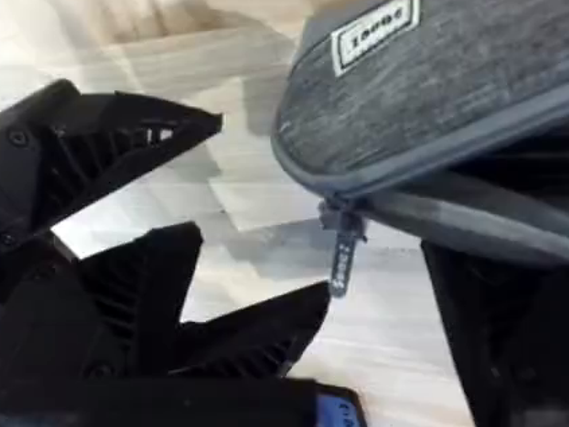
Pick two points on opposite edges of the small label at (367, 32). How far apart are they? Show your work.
True size ≈ 3.6 cm
Endpoints: (332, 56), (419, 0)
Apparent size = sqrt((419 - 332)^2 + (56 - 0)^2) = 103 px
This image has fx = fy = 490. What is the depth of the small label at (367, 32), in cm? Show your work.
Distance = focal length * true size / apparent size = 490 * 3.6 / 103 = 17.1 cm
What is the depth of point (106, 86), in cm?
28.8
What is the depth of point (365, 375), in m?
0.372
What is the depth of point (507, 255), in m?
0.149
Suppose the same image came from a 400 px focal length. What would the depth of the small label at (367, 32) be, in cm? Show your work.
Distance = focal length * true size / apparent size = 400 * 3.6 / 103 = 14.0 cm
